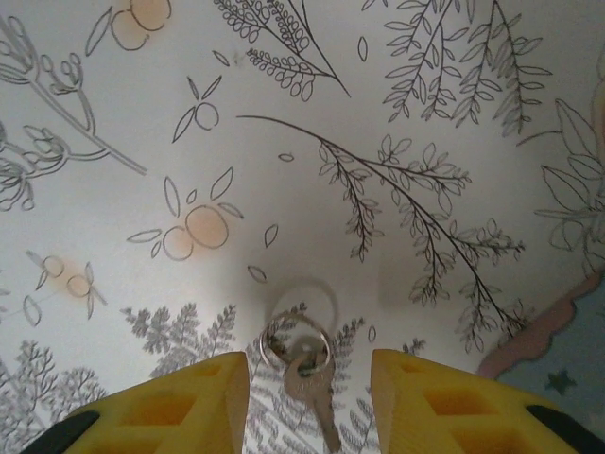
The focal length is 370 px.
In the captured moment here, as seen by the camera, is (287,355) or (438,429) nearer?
(438,429)

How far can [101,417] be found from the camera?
0.204ft

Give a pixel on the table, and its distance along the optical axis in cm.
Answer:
(284,142), 9.9 cm

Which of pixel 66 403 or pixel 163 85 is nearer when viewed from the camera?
pixel 163 85

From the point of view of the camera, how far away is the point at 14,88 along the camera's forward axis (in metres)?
0.097

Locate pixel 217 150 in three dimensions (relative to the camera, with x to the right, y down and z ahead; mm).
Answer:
(-24, -21, 100)

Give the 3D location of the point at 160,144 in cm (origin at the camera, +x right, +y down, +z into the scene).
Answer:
(-3.9, -2.2, 10.0)

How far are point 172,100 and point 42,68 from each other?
35 millimetres

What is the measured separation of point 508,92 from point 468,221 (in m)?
0.036

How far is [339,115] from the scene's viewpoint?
98 mm

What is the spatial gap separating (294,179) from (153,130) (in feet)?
0.132

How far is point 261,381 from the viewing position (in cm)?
11.6

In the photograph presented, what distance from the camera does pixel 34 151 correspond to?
0.330ft

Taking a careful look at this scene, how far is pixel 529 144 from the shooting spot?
0.099 m

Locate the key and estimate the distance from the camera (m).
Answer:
(316,397), 0.117 m

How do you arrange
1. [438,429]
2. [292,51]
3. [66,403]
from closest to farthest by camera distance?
1. [438,429]
2. [292,51]
3. [66,403]

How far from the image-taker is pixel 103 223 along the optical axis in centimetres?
10.5

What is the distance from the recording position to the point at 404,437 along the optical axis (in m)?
0.066

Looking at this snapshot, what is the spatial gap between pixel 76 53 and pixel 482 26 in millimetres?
105
